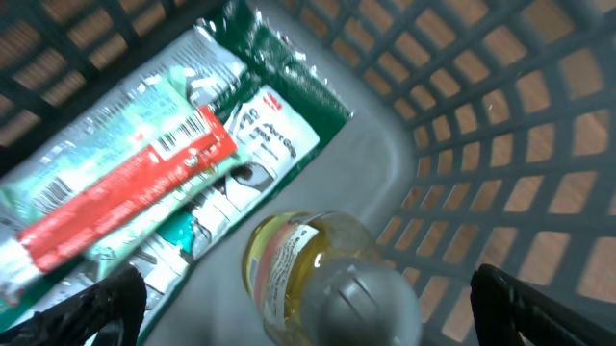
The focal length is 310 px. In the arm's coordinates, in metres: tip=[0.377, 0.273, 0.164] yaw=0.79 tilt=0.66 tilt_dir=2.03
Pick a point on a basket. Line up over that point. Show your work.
Basket: pixel (472, 149)
Spot straight below the gripper: (305, 284)
Gap right in the picture ≈ 0.135 m
Gap up in the picture ≈ 0.071 m
Picture right, in the arm's axes = (cos(yaw), sin(yaw)) = (cos(0.79), sin(0.79)) = (0.704, 0.710)
Picture up, in the arm's axes = (-sin(yaw), cos(yaw)) = (-0.710, 0.704)
Move = gap right * picture right + gap up * picture up = 0.135 * (0.704, 0.710) + 0.071 * (-0.710, 0.704) = (0.045, 0.146) m
Goal = tip + move = (0.377, 0.273) + (0.045, 0.146) = (0.422, 0.419) m
Distance to move = sqrt(0.045^2 + 0.146^2) = 0.153 m
Already lined up (within 0.02 m)? 0.153 >= 0.02, so no
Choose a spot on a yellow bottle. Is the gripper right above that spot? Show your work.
Yellow bottle: pixel (332, 299)
Spot straight below the gripper: (305, 284)
Gap right in the picture ≈ 0.004 m
Gap up in the picture ≈ -0.001 m
Picture right, in the arm's axes = (cos(yaw), sin(yaw)) = (cos(0.79), sin(0.79)) = (0.704, 0.710)
Picture up, in the arm's axes = (-sin(yaw), cos(yaw)) = (-0.710, 0.704)
Move = gap right * picture right + gap up * picture up = 0.004 * (0.704, 0.710) + (-0.001) * (-0.710, 0.704) = (0.004, 0.002) m
Goal = tip + move = (0.377, 0.273) + (0.004, 0.002) = (0.381, 0.275) m
Distance to move = sqrt(0.004^2 + 0.002^2) = 0.004 m
Lined up (within 0.02 m)? 0.004 < 0.02, so yes
